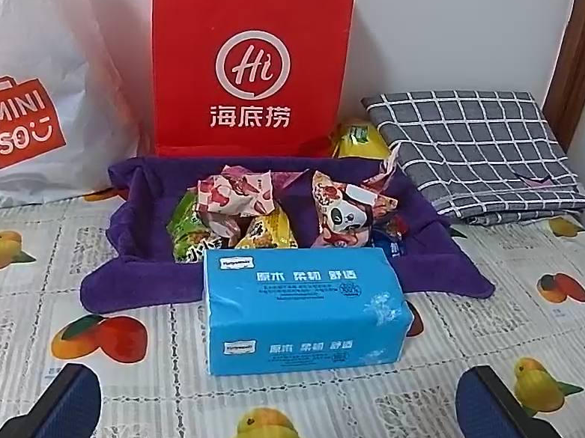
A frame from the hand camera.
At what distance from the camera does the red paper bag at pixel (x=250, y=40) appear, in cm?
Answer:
Roughly 47.6cm.
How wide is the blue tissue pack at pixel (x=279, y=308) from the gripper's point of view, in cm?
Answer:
9.8cm, roughly.
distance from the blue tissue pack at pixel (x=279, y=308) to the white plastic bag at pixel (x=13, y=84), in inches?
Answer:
14.1in or so.
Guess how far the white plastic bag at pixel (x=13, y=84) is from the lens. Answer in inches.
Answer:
Approximately 16.0in.
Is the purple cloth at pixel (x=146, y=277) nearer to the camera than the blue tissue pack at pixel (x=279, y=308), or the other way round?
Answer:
The blue tissue pack is nearer.
